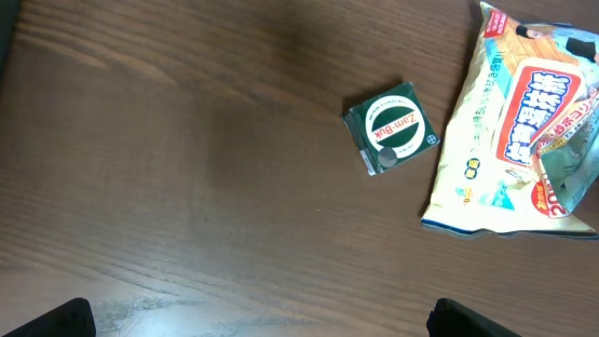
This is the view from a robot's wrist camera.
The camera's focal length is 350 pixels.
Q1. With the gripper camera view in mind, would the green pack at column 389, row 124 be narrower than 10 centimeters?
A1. Yes

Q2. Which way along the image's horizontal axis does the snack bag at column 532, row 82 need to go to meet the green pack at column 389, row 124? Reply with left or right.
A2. Left

